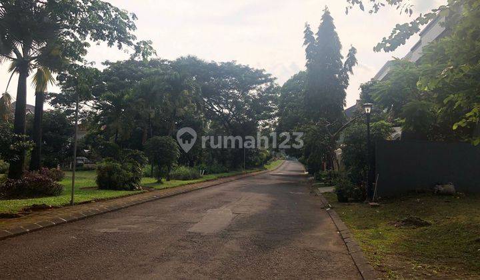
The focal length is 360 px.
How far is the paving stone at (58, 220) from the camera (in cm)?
799.2
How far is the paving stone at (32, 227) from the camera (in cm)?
725.0
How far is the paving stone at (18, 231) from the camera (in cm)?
687.5
